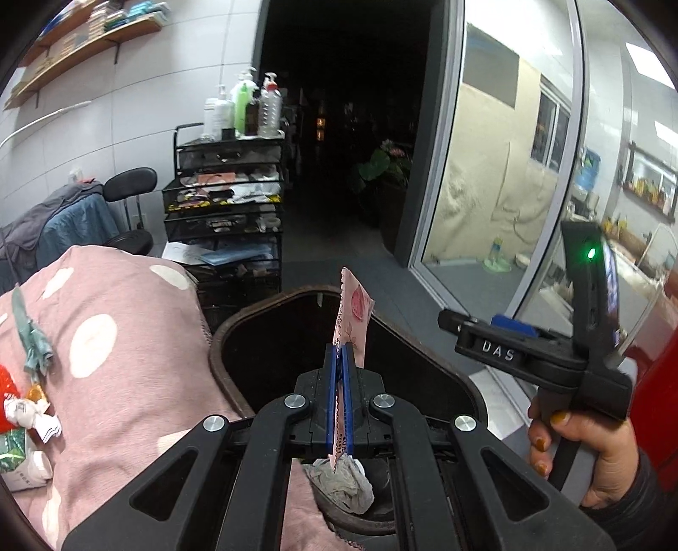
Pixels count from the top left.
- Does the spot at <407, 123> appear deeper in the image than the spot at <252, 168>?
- Yes.
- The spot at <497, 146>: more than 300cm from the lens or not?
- No.
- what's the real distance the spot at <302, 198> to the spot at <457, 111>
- 214.7cm.
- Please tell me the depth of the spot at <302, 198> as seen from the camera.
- 296.6cm.
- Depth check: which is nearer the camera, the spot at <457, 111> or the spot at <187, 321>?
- The spot at <187, 321>.
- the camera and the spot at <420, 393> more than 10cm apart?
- Yes.
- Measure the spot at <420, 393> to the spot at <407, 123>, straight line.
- 267.3cm.
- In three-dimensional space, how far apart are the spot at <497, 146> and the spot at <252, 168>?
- 158.4cm.
